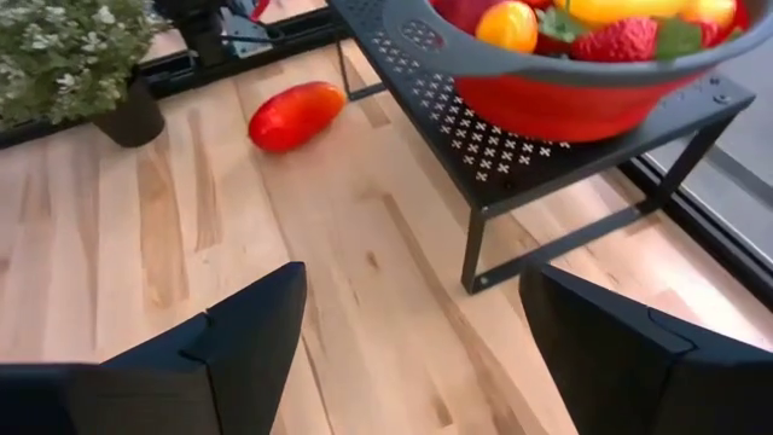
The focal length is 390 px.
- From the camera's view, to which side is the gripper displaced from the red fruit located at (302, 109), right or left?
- right
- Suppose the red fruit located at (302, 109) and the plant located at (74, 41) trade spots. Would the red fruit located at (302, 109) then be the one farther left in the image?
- yes
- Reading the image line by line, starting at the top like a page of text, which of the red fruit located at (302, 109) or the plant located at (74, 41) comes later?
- the red fruit
